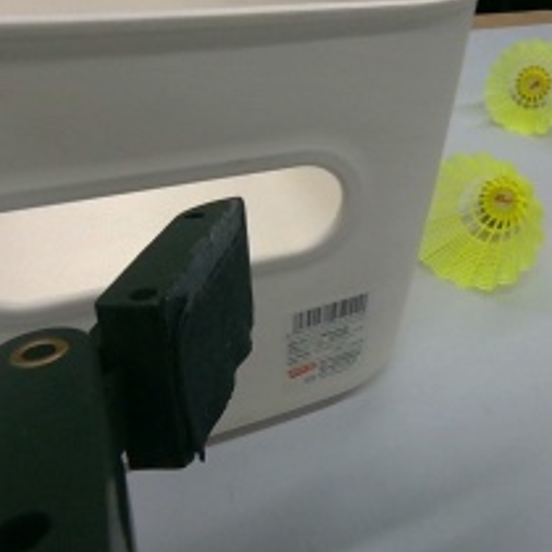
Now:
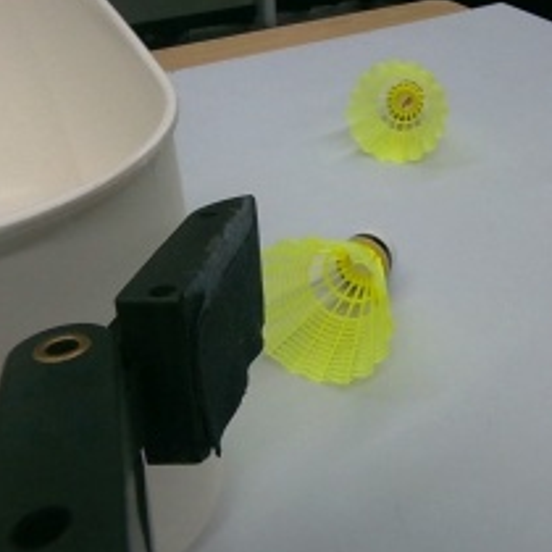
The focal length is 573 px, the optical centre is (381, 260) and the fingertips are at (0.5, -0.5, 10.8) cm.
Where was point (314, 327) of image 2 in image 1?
[459, 245]
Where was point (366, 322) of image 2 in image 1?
[505, 246]
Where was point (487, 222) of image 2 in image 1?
out of view
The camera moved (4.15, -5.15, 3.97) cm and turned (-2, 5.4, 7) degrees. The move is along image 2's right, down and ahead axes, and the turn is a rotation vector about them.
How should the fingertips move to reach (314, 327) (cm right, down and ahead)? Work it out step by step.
In image 1: (459, 245)
Lens distortion: small
Corrected for the turn = (459, 245) rotated by (2, -5.4, -7) degrees = (401, 219)
Shift in y = 219 - 327 = -108 px
Pixels from centre = 219 - 260 = -41 px
Depth = (focal length * move down - pixels from centre * move ahead) / shift = (573 * (-5.15) - (-41) * 3.97) / (-108) = (-2950.95 - (-162.77)) / (-108) = -2788.18 / (-108) = 25.8 cm
Right of the camera = (x - centre x) * depth / focal length = (314 - 381) * 25.8 / 573 = -3.0 cm
Down from the camera = (y - centre y) * depth / focal length = (327 - 260) * 25.8 / 573 = 3.0 cm
Offset = (right, down, depth) - fingertips = (-3.0, 3.0, 25.8) - (0.5, -0.5, 10.8) = (-3.5, 3.5, 15.0) cm
Would the fingertips close on that exact spot? no
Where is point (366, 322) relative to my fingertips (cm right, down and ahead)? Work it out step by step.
In image 1: (505, 246)
Lens distortion: small
Corrected for the turn = (505, 246) rotated by (2, -5.4, -7) degrees = (446, 215)
Shift in y = 215 - 322 = -107 px
Pixels from centre = 215 - 260 = -45 px
Depth = (focal length * move down - pixels from centre * move ahead) / shift = (573 * (-5.15) - (-45) * 3.97) / (-107) = (-2950.95 - (-178.65)) / (-107) = -2772.3 / (-107) = 25.9 cm
Right of the camera = (x - centre x) * depth / focal length = (366 - 381) * 25.9 / 573 = -0.7 cm
Down from the camera = (y - centre y) * depth / focal length = (322 - 260) * 25.9 / 573 = 2.8 cm
Offset = (right, down, depth) - fingertips = (-0.7, 2.8, 25.9) - (0.5, -0.5, 10.8) = (-1.2, 3.3, 15.1) cm
Would the fingertips close on that exact spot? no
